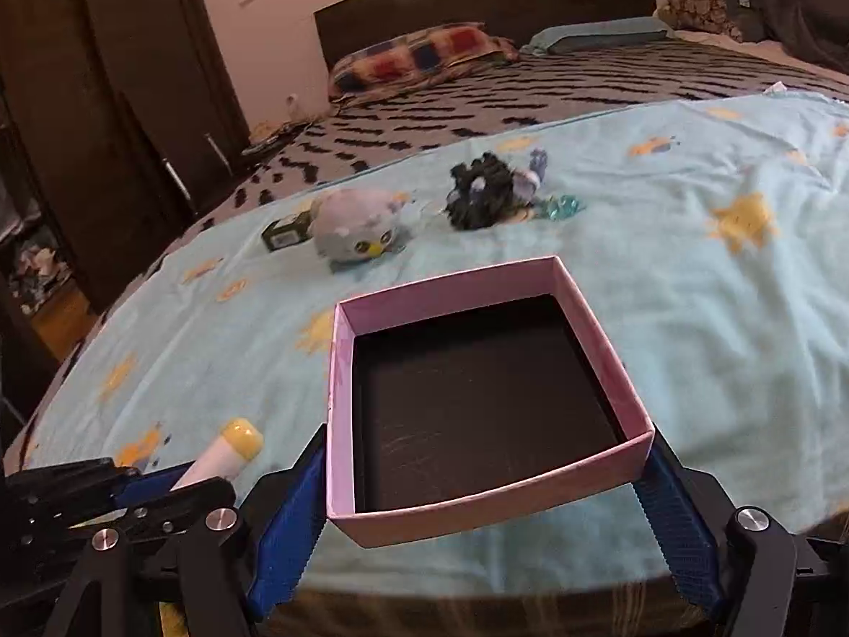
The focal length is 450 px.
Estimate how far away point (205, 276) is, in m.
0.48
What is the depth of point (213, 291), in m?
0.43
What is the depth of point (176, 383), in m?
0.30
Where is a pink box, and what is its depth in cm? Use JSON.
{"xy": [502, 283], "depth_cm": 14.2}
